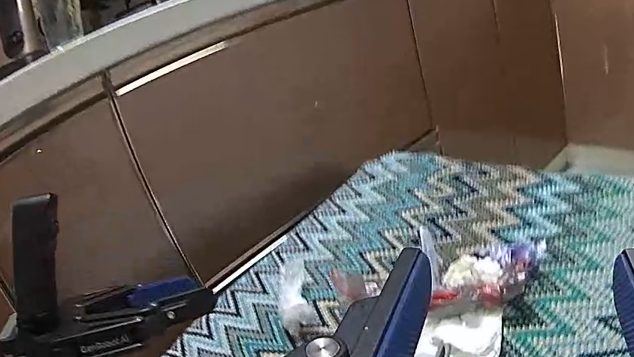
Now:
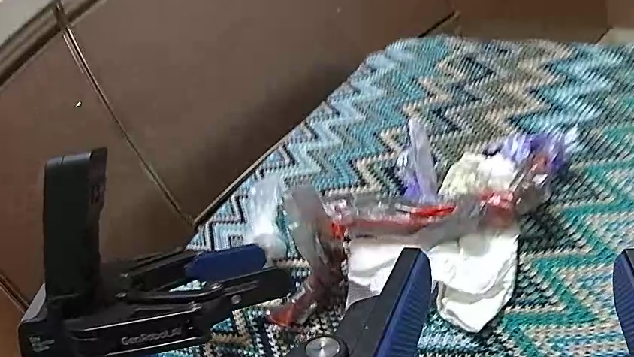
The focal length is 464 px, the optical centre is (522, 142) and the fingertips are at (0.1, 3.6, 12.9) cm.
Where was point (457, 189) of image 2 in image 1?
[457, 281]
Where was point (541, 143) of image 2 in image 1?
[518, 251]
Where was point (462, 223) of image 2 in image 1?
[463, 304]
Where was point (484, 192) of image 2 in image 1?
[478, 284]
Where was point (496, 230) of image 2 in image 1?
[486, 311]
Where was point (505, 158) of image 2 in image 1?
[493, 261]
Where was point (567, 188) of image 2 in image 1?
[536, 284]
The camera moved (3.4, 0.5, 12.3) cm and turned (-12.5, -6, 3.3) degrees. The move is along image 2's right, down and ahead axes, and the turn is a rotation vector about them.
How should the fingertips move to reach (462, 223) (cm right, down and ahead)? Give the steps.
In image 1: (463, 304)
Lens distortion: small
Corrected for the turn = (463, 304) rotated by (12.5, 6, -3.3) degrees = (520, 198)
Shift in x = 520 - 462 = 58 px
Pixels from centre = 520 - 522 = -2 px
Depth = (focal length * move right - pixels from centre * move ahead) / shift = (464 * 3.4 - (-2) * 12.3) / 58 = (1577.6 - (-24.6)) / 58 = 1602.2 / 58 = 27.6 cm
Right of the camera = (x - centre x) * depth / focal length = (462 - 522) * 27.6 / 464 = -3.6 cm
Down from the camera = (y - centre y) * depth / focal length = (223 - 142) * 27.6 / 464 = 4.8 cm
From the fingertips = (right, down, depth) - fingertips = (-3.6, 4.8, 27.6) - (0.1, 3.6, 12.9) = (-3.7, 1.2, 14.7) cm
Would the fingertips close on that exact spot? no
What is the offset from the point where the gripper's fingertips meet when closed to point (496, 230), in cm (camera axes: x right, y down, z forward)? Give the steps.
In image 1: (486, 311)
Lens distortion: small
Corrected for the turn = (486, 311) rotated by (12.5, 6, -3.3) degrees = (542, 203)
Shift in x = 542 - 496 = 46 px
Pixels from centre = 542 - 522 = 20 px
Depth = (focal length * move right - pixels from centre * move ahead) / shift = (464 * 3.4 - 20 * 12.3) / 46 = (1577.6 - 246) / 46 = 1331.6 / 46 = 28.9 cm
Right of the camera = (x - centre x) * depth / focal length = (496 - 522) * 28.9 / 464 = -1.6 cm
Down from the camera = (y - centre y) * depth / focal length = (230 - 142) * 28.9 / 464 = 5.5 cm
From the fingertips = (right, down, depth) - fingertips = (-1.6, 5.5, 28.9) - (0.1, 3.6, 12.9) = (-1.7, 1.9, 16.0) cm
Would the fingertips close on that exact spot? no
